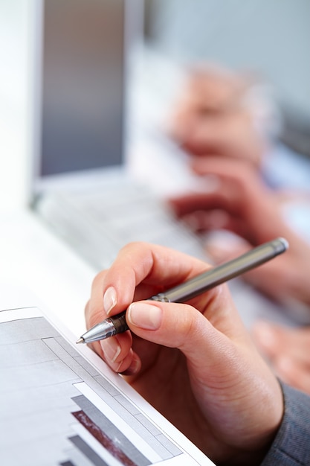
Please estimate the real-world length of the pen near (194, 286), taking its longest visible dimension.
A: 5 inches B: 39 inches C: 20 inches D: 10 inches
A: 5 inches
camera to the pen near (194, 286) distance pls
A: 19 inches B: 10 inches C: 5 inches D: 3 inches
A: 19 inches
